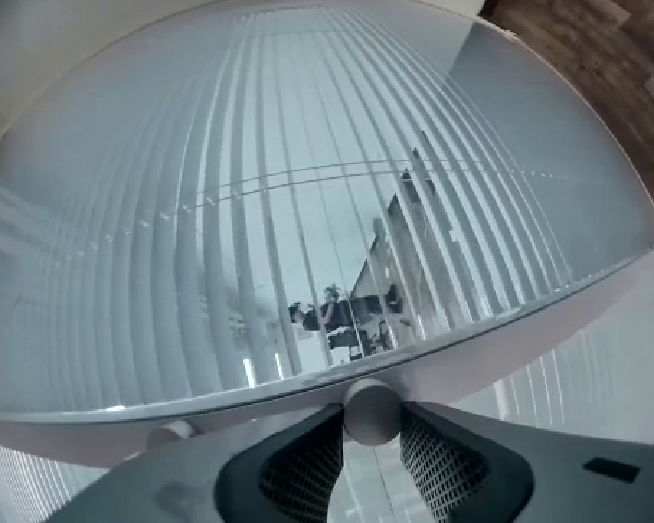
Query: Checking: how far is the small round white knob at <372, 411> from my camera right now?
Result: About 8.4 cm.
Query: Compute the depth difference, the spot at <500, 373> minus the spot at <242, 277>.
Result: My estimate is -5.6 cm.
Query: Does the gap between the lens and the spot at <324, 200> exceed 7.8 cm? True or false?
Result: True.
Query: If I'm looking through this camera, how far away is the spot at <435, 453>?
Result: 5.3 cm from the camera.
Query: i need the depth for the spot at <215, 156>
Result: The depth is 19.9 cm.
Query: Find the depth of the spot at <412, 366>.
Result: About 10.3 cm from the camera.
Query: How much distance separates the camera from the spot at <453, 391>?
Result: Roughly 9.6 cm.
